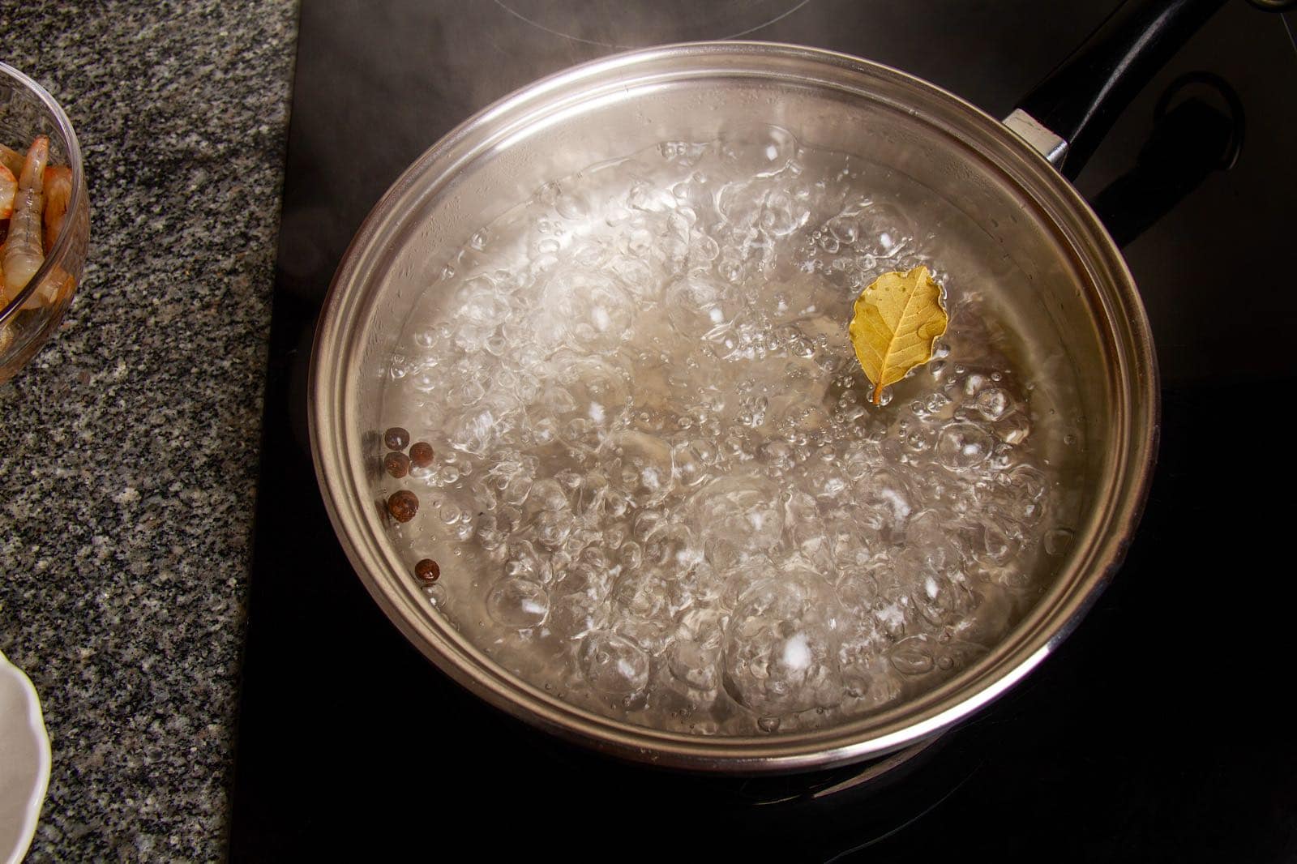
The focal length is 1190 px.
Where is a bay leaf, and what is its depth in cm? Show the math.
Position in the image: (896, 326)
Edge pixels: (873, 401), (922, 266)
Size in pixels = sqrt((922 - 873)**2 + (401 - 266)**2) = 144 px
True size ~ 4.7 cm
Depth = focal length * true size / size in pixels = 1190 * 4.7 / 144 = 38.8 cm
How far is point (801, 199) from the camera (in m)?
0.45
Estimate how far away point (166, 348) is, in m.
0.45
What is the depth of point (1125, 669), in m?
0.39
